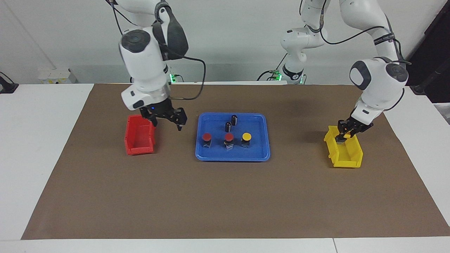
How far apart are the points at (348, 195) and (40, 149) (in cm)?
135.6
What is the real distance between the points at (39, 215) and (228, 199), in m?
0.72
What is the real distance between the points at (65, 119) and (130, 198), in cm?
57.1
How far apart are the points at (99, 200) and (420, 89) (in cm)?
175.0
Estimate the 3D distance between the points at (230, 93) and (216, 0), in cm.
72.8
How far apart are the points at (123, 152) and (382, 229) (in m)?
1.10
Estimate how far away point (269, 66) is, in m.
1.95
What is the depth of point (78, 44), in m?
1.68
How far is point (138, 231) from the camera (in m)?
0.79
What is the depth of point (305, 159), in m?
0.97
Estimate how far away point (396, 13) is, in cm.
158.0
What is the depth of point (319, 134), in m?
1.05
